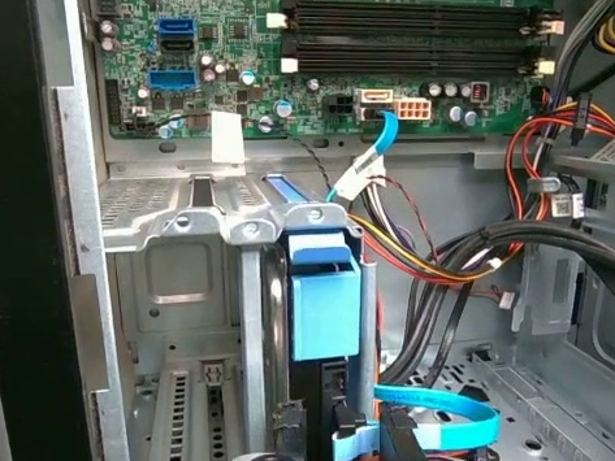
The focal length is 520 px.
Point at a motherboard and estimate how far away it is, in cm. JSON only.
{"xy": [304, 29], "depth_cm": 26.2}
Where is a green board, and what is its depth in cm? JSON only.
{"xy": [232, 3], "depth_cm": 25.9}
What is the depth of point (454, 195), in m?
0.324
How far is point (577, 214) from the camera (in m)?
0.277
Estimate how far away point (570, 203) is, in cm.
27.9
